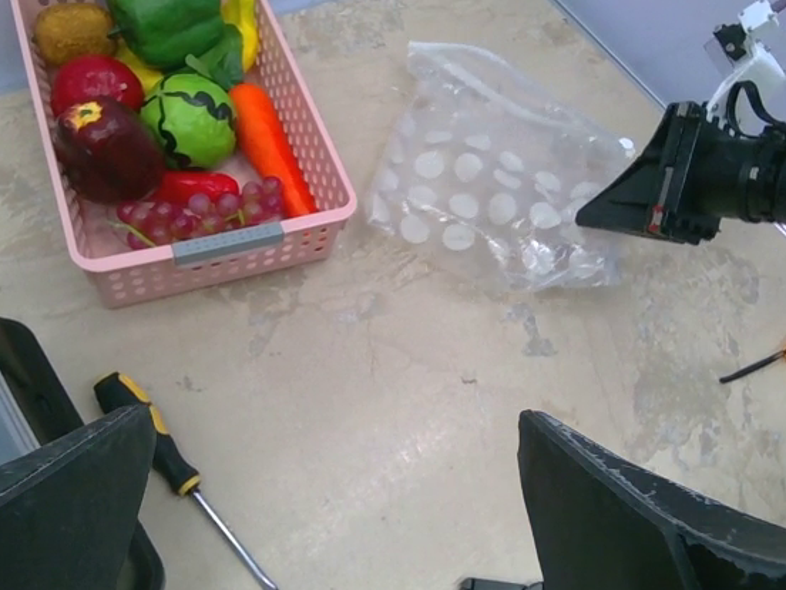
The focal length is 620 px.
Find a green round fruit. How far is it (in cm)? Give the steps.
Position in the image: (190, 109)
Edge pixels: (168, 78), (218, 163)
Span in the image = sqrt((218 - 168)**2 + (163 - 78)**2) = 99 px
Physical span ~ 7.6 cm
Distance from the camera = focal length * physical span / span in the image = 620 * 7.6 / 99 = 47.6 cm
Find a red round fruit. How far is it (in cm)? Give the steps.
Position in the image: (93, 77)
Edge pixels: (52, 86), (140, 81)
Span in the image = sqrt((140 - 52)**2 + (86 - 81)**2) = 88 px
Physical span ~ 6.8 cm
Distance from the camera = focal length * physical span / span in the image = 620 * 6.8 / 88 = 47.9 cm
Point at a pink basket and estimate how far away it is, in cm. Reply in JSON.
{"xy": [135, 274], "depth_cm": 44.4}
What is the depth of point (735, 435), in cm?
54.8
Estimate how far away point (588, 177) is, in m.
0.654
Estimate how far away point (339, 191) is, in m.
0.492
